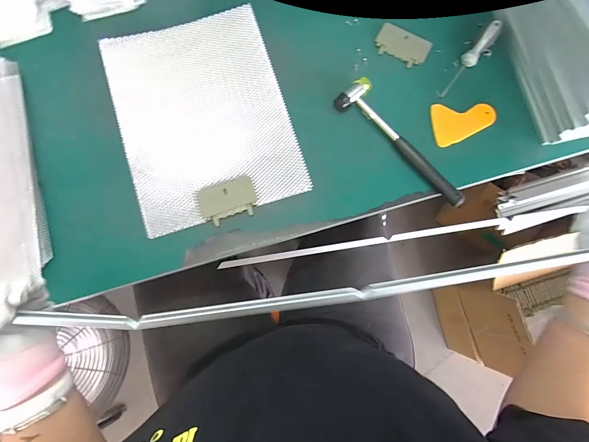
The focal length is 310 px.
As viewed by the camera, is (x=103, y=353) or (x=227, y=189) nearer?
(x=227, y=189)

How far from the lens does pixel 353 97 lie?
1.562 ft

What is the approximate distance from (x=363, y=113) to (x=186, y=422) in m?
0.448

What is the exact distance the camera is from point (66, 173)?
45.4 centimetres

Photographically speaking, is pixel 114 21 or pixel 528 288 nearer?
pixel 114 21

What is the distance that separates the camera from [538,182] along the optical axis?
0.671 metres

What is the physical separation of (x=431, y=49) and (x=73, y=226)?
62.1 centimetres

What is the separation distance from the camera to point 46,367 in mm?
323

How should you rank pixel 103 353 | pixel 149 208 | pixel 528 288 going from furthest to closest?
1. pixel 103 353
2. pixel 528 288
3. pixel 149 208

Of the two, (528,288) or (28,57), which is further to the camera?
(528,288)

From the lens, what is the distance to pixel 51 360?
32.8 cm

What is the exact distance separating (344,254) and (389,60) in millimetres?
348

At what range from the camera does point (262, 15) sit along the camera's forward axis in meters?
0.512

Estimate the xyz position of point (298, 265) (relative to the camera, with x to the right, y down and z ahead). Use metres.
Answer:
(0.009, 0.091, 0.635)

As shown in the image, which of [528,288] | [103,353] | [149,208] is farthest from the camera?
[103,353]

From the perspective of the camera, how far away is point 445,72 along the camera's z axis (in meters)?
0.495

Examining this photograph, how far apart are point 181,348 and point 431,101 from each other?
0.588 m

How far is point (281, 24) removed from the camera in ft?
1.684

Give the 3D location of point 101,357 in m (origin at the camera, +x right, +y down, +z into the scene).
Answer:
(-0.592, 0.419, 0.944)

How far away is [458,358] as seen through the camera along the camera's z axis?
1192mm

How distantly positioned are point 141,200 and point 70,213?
108 mm

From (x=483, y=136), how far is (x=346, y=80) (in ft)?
0.797

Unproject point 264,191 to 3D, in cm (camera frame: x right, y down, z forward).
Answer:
(-4.6, -4.4, 46.1)
